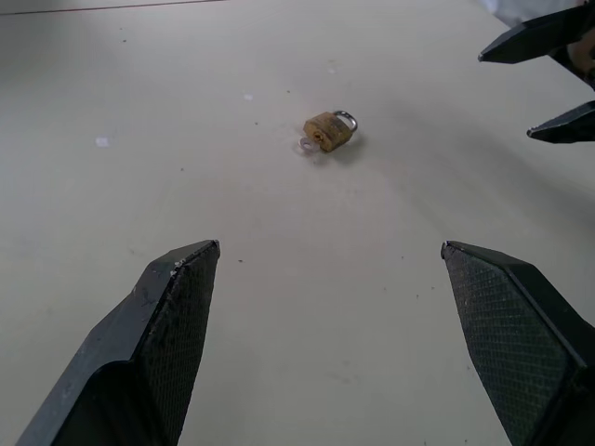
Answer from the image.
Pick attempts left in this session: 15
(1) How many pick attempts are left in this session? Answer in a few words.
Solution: 15 pick attempts
(2) Is it the case that the surface at (333, 62) lies farther from the camera than the surface at (153, 298)? Return JSON.
Solution: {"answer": true}
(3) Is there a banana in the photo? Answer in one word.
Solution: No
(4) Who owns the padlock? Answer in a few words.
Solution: Can't tell from the photo.
(5) When you look at this photo, can you tell me which of the two, the spot at pixel (307, 143) or the surface at (340, 89), is positioned farther away from the camera that took it? Return JSON.
Solution: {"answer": "surface at (340, 89)"}
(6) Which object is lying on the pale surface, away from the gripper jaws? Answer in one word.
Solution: Padlock
